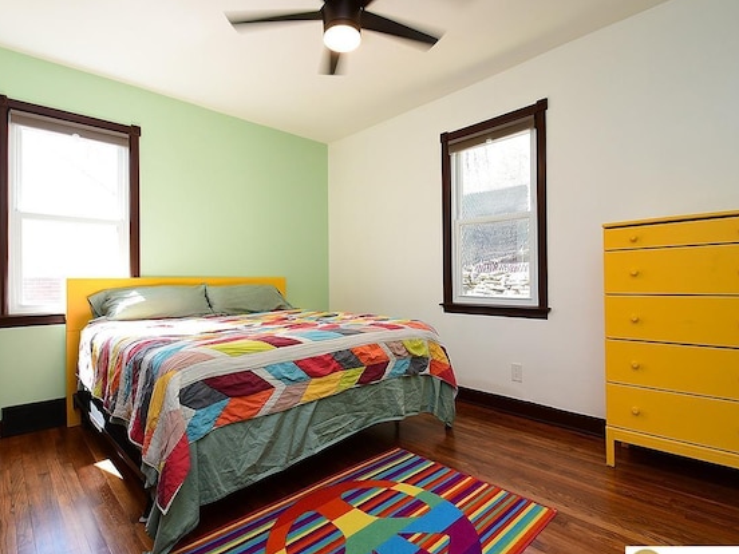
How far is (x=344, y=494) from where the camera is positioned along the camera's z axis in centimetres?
184

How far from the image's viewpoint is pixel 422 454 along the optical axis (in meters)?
2.30

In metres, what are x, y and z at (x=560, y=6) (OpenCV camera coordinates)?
(1.09, -1.56, 2.31)

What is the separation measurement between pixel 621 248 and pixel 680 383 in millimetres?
706

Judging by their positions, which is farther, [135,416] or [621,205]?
[621,205]

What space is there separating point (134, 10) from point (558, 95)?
2.72m

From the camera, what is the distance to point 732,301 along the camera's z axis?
1.87 m

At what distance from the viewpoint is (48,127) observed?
110 inches

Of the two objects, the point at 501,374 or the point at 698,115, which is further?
the point at 501,374

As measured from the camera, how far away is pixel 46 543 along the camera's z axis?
4.93ft

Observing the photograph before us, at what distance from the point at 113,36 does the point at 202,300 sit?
187cm

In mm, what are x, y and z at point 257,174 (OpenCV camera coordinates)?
(-1126, -1029, 3952)

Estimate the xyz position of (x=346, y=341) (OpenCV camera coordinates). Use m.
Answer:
(-0.12, 0.33, 2.06)

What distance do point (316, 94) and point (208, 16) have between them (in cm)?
117

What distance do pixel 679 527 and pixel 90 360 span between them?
298 centimetres

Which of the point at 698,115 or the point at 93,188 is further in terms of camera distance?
the point at 93,188

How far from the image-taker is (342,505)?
176 cm

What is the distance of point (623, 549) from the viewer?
4.97 feet

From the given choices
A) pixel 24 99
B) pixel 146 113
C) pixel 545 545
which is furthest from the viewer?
pixel 146 113

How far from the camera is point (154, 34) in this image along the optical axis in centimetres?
244

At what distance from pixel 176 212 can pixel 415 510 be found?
2.92 meters

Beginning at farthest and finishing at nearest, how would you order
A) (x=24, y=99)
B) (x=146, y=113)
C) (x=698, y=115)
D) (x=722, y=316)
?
(x=146, y=113) > (x=24, y=99) > (x=698, y=115) > (x=722, y=316)

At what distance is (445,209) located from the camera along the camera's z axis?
136 inches
